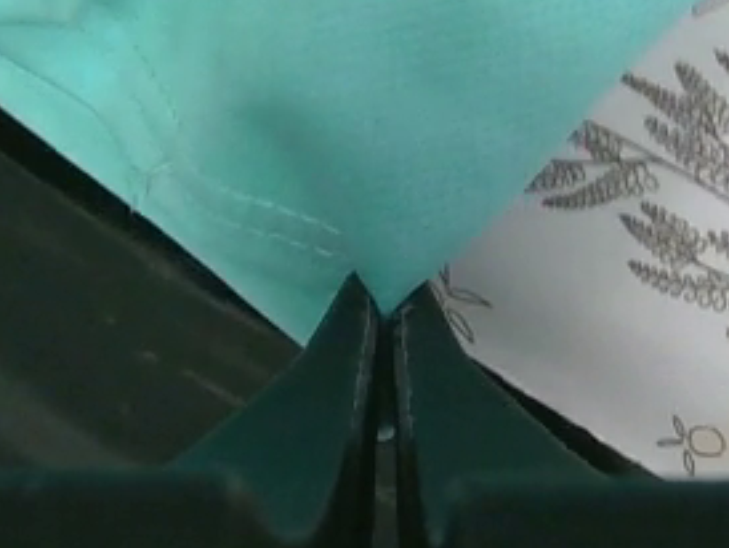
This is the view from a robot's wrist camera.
The surface at (x=429, y=312) — depth?
Around 12.7 centimetres
The surface at (x=557, y=222) or the surface at (x=41, y=309), which one's closer?
The surface at (x=557, y=222)
please estimate depth for the surface at (x=488, y=97)
Around 14.6 centimetres
